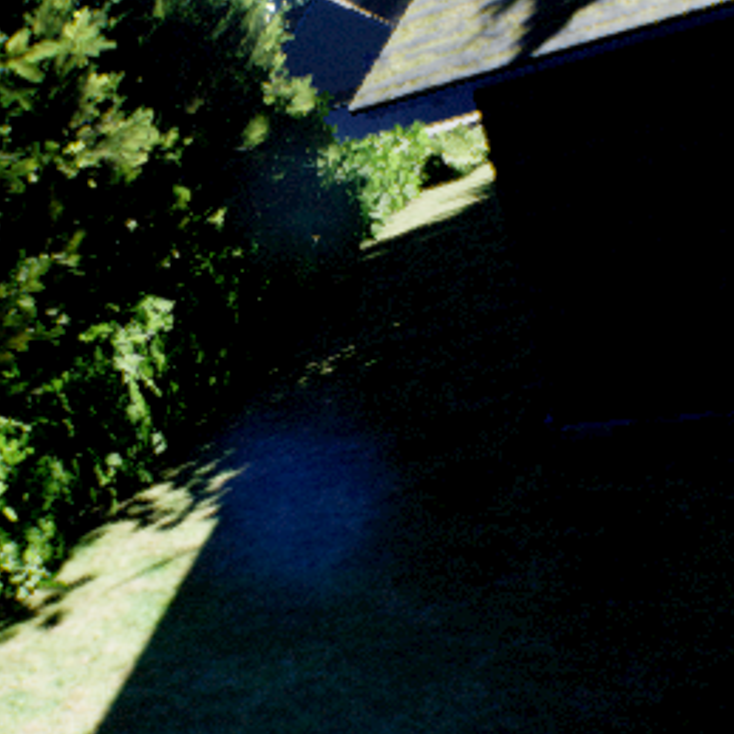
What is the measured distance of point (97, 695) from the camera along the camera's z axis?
685 centimetres

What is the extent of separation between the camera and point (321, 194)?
69.6 ft

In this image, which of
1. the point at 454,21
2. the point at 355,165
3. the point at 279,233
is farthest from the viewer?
the point at 355,165

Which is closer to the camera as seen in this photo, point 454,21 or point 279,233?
point 454,21

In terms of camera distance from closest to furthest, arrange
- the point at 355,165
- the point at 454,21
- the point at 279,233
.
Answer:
1. the point at 454,21
2. the point at 279,233
3. the point at 355,165

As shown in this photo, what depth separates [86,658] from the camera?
7.40 m

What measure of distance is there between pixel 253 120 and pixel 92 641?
44.8 feet

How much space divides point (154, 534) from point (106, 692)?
8.77 feet

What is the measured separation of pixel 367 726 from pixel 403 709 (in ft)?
0.84

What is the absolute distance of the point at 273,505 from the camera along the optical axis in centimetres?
930

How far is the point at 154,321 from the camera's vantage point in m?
11.6

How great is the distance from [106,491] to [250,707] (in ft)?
14.9

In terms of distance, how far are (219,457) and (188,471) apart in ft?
1.39

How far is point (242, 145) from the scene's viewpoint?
63.6ft

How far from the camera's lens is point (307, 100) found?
75.7ft

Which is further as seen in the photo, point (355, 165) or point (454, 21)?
point (355, 165)

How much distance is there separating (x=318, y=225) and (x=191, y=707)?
14.1 meters

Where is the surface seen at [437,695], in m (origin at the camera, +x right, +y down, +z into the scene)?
(0.42, 2.07, 5.89)

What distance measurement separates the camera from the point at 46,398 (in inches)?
373

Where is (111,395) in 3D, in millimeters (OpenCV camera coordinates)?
(-3018, 316, 10421)

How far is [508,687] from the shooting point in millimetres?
5805

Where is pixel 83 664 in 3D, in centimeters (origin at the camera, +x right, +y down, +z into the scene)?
(-234, 241, 733)
